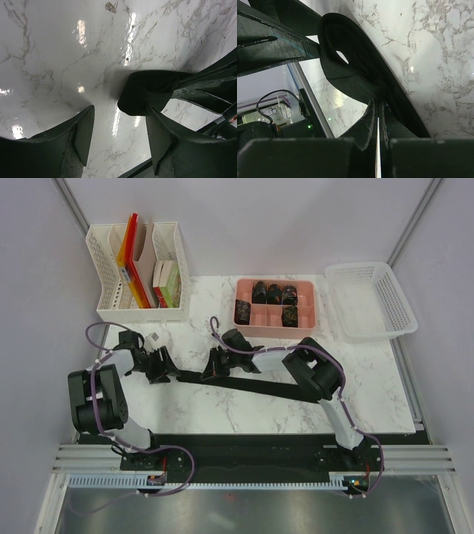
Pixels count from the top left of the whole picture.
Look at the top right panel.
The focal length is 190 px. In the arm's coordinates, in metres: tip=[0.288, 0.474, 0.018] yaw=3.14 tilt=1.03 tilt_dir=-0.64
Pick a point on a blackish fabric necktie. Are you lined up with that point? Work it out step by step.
Blackish fabric necktie: at (349, 68)
Spot straight below the gripper: (387, 101)
Gap right in the picture ≈ -0.019 m
Gap up in the picture ≈ 0.028 m
Picture right, in the arm's axes = (cos(yaw), sin(yaw)) = (cos(3.14), sin(3.14)) = (-1.000, 0.002)
Picture up, in the arm's axes = (-sin(yaw), cos(yaw)) = (-0.002, -1.000)
Move = gap right × picture right + gap up × picture up = -0.019 × (-1.000, 0.002) + 0.028 × (-0.002, -1.000) = (0.019, -0.028) m
New position = tip + move = (0.288, 0.474) + (0.019, -0.028) = (0.307, 0.446) m
Distance to move = √(0.019² + (-0.028)²) = 0.034 m
Lined up (within 0.02 m)? 0.034 ≥ 0.02, so no
